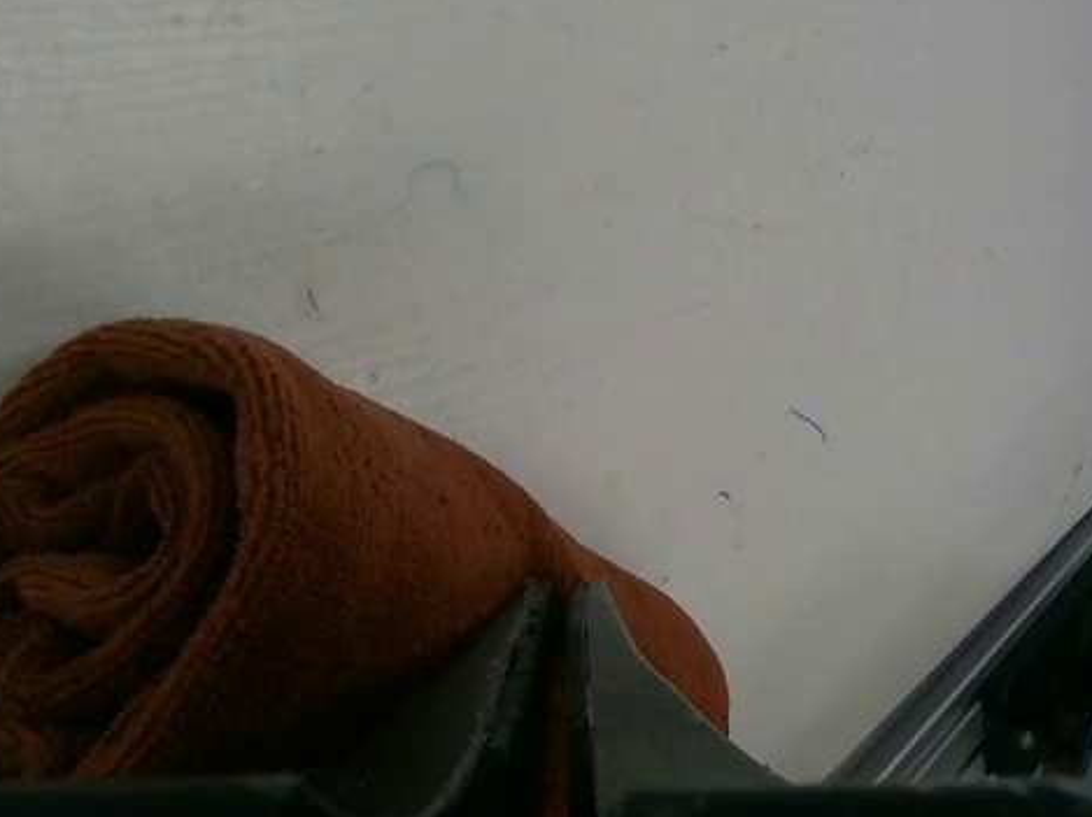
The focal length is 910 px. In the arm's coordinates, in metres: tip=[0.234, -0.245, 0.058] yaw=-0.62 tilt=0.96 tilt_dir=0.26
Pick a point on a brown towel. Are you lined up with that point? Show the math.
Brown towel: at (203, 555)
Going straight down, the gripper lands at: (396, 529)
Error right in the picture ~ -0.057 m
Error up in the picture ~ 0.018 m, after correcting for the viewing angle (in raw pixels, the point is below the landing spot)
Picture right, in the arm's axes = (cos(yaw), sin(yaw)) = (cos(-0.62), sin(-0.62)) = (0.814, -0.581)
Picture up, in the arm's axes = (-sin(yaw), cos(yaw)) = (0.581, 0.814)
Move = error right * picture right + error up * picture up = -0.057 * (0.814, -0.581) + 0.018 * (0.581, 0.814) = (-0.036, 0.048) m
New position = tip + move = (0.234, -0.245) + (-0.036, 0.048) = (0.198, -0.197) m
Distance to move = sqrt((-0.036)**2 + 0.048**2) = 0.060 m
Lined up (within 0.02 m)? 0.060 >= 0.02, so no
